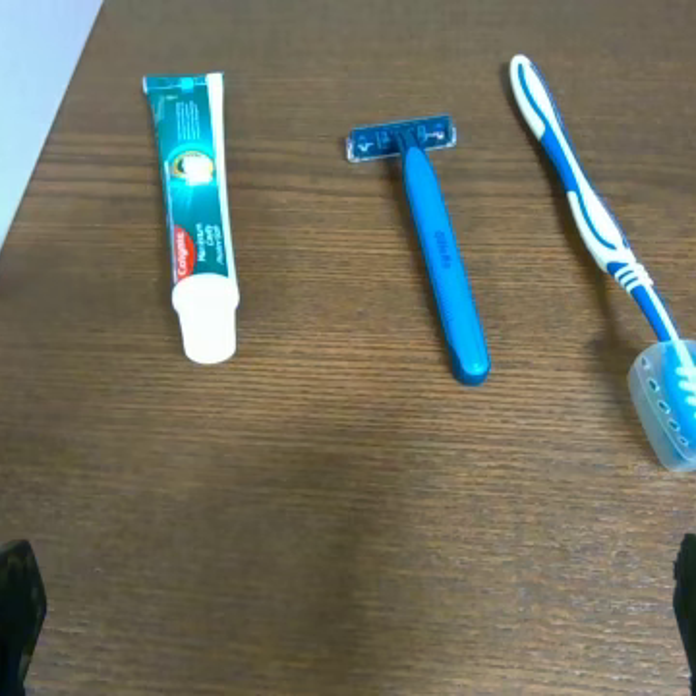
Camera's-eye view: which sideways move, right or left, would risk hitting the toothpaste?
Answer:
left
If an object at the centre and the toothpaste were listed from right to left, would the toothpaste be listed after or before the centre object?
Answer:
after
